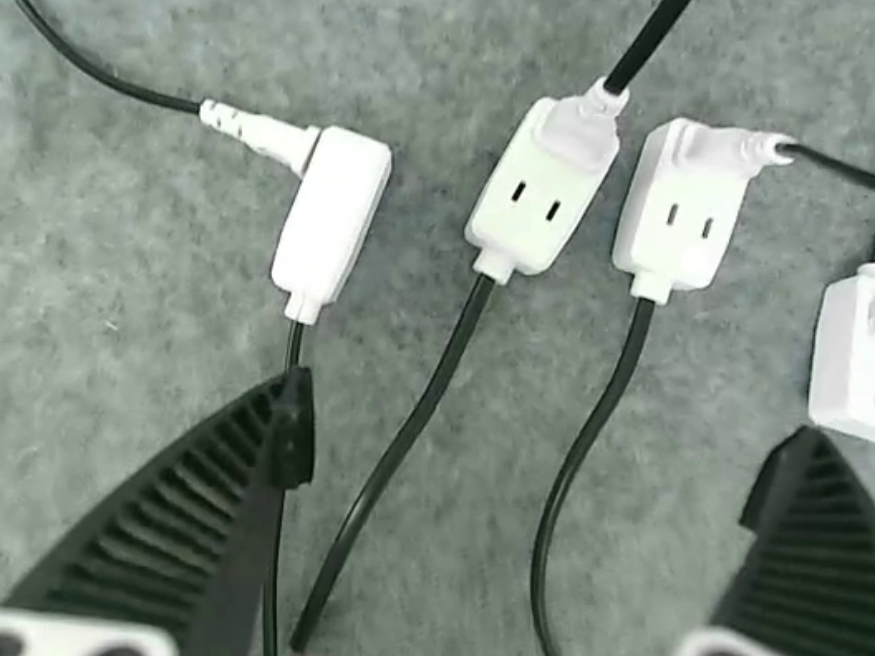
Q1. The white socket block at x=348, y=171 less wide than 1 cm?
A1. no

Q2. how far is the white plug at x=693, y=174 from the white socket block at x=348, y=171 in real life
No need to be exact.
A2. 11 cm

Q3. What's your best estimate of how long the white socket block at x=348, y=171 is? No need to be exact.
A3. 6 cm

